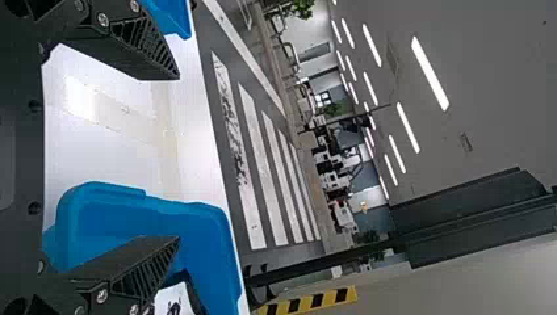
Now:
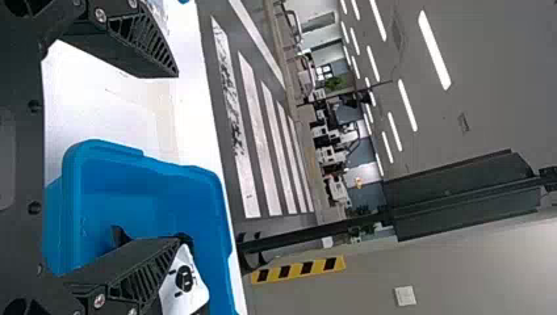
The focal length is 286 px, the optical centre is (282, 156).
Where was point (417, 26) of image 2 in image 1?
[410, 50]
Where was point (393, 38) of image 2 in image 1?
[388, 64]
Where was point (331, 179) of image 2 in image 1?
[336, 204]
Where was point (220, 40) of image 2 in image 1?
[220, 73]
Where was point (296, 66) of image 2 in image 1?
[295, 94]
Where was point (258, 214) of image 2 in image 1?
[263, 245]
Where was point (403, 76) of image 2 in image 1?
[402, 99]
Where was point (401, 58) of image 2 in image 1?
[397, 82]
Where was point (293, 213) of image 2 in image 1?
[300, 242]
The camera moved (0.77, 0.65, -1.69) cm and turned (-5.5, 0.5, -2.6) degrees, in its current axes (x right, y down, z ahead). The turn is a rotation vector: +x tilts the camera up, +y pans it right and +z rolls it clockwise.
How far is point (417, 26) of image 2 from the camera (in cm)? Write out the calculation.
Match in image 1: (410, 50)
Lens distortion: small
Without the rotation = (410, 50) rotated by (5.5, -0.5, 2.6) degrees = (418, 24)
Parallax in y = 24 - 26 = -2 px, too small to triangulate
Estimated depth: about 458.7 cm
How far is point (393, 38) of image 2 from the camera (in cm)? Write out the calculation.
Match in image 1: (388, 64)
Lens distortion: small
Without the rotation = (388, 64) rotated by (5.5, -0.5, 2.6) degrees = (394, 38)
Parallax in x = 394 - 393 = 1 px, too small to triangulate
Estimated depth: about 573.0 cm
